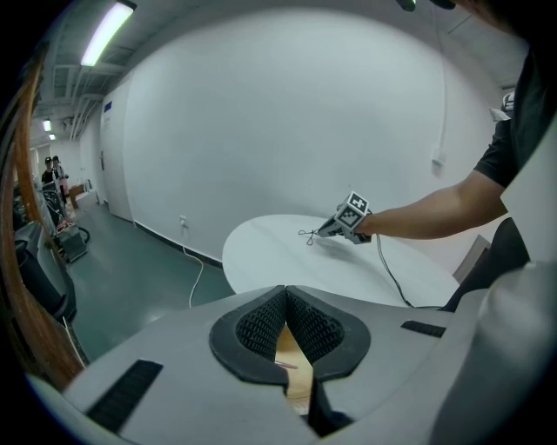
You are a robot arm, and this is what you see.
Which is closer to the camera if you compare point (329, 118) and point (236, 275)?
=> point (236, 275)
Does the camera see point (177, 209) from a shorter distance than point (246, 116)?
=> no
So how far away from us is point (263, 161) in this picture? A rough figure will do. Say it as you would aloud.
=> seventy-three centimetres
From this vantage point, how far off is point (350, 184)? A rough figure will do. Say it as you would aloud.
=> sixty-eight centimetres
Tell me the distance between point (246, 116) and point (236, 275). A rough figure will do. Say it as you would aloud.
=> eighty-three centimetres
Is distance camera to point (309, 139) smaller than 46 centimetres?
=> no
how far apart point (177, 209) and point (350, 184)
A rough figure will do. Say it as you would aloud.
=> one hundred thirty-nine centimetres
